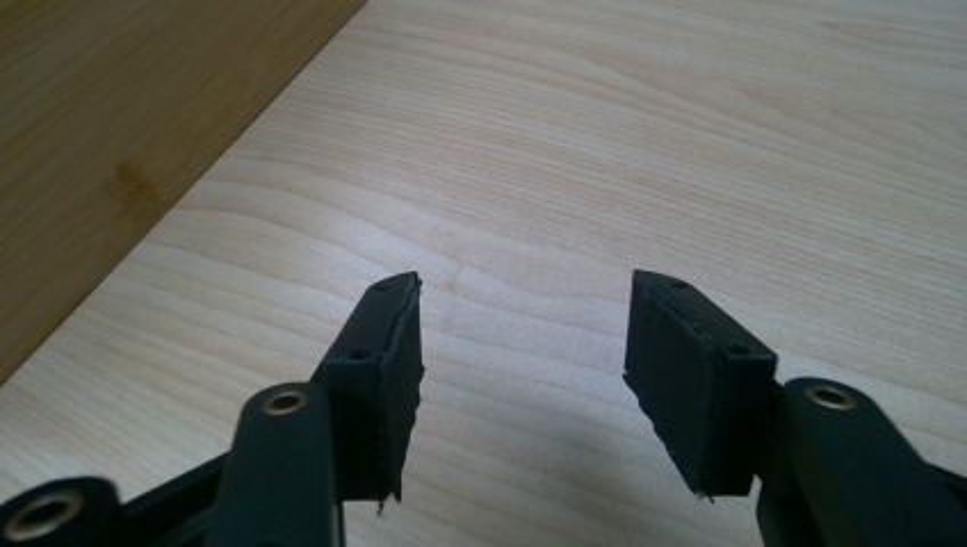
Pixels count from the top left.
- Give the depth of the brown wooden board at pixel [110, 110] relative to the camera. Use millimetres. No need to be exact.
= 146
